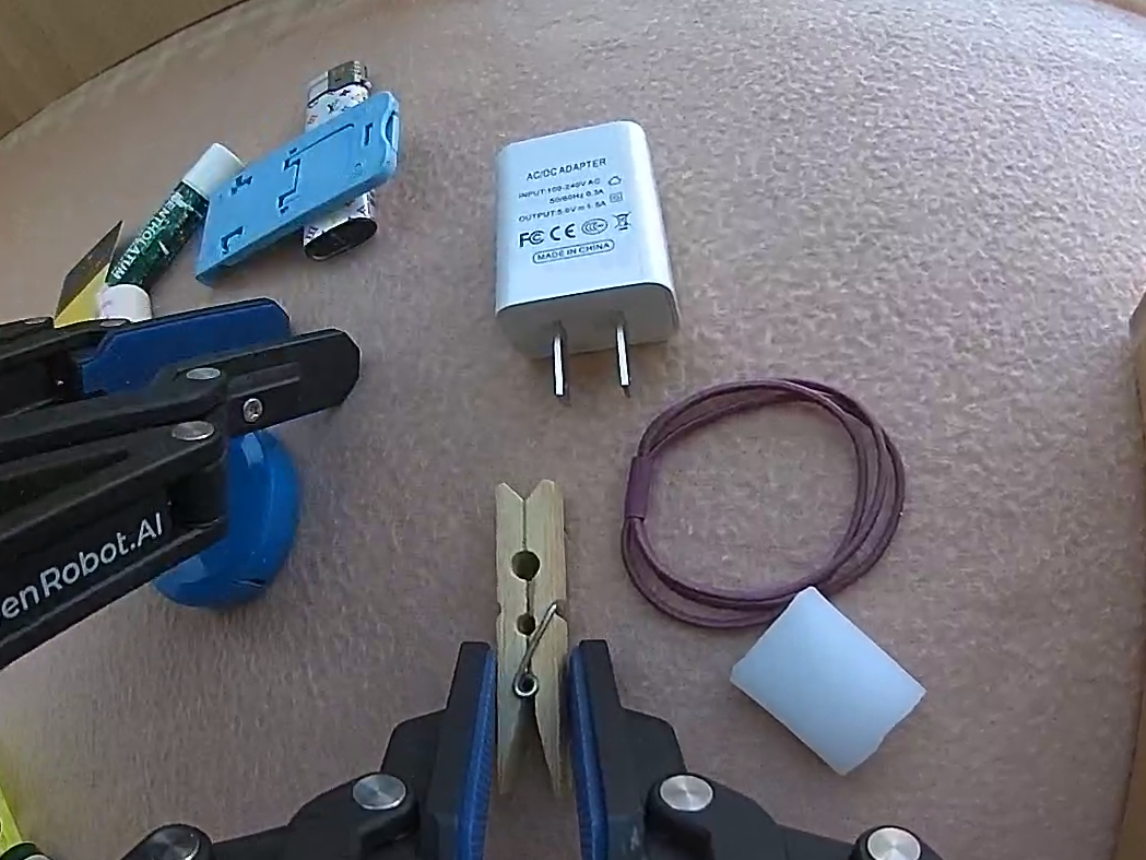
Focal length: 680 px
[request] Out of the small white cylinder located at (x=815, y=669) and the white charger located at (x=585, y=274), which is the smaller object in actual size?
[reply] small white cylinder
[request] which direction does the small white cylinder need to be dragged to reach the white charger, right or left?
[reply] left
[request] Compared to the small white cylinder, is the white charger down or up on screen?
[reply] up
